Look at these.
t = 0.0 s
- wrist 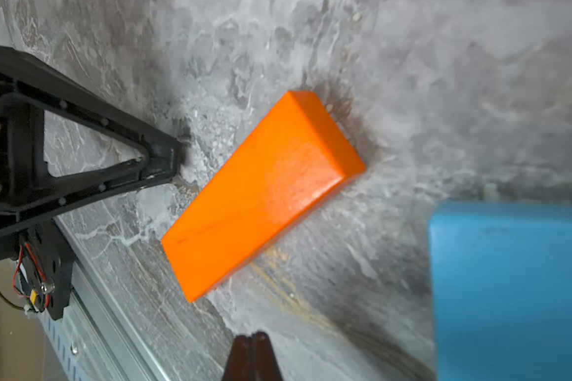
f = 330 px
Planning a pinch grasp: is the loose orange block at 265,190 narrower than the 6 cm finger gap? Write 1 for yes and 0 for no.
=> 1
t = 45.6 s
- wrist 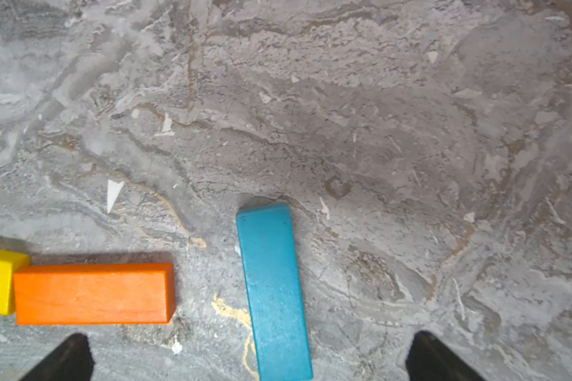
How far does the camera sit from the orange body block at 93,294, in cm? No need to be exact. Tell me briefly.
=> Roughly 19 cm.
